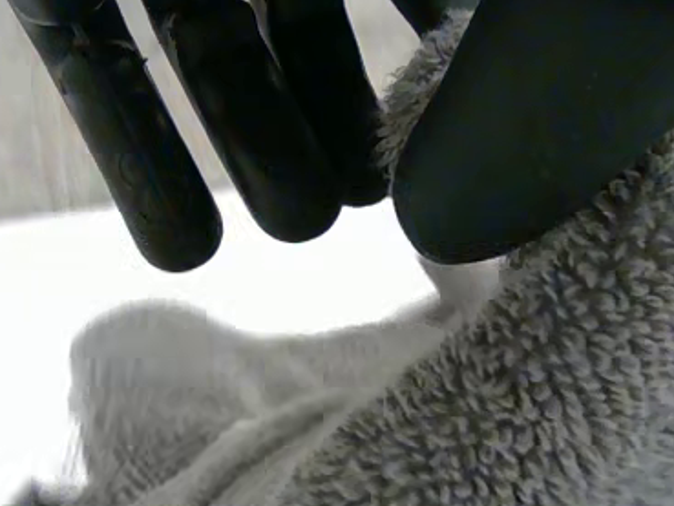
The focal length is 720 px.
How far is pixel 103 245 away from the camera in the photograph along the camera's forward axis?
23.33 inches

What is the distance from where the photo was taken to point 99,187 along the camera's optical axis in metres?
0.696

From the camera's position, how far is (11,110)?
25.34 inches

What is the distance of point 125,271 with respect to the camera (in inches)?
21.22

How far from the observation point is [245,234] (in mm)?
618

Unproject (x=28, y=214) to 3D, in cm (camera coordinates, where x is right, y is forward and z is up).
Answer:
(-28.1, 67.2, 3.5)

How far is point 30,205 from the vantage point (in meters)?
0.671

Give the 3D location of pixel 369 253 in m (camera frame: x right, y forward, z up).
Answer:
(0.027, 0.580, 0.000)

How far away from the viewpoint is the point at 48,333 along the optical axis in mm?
443

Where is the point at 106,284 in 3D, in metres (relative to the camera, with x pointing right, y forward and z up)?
(-0.161, 0.516, -0.022)

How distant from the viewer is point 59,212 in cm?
68.3

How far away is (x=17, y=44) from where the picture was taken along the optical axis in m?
0.632
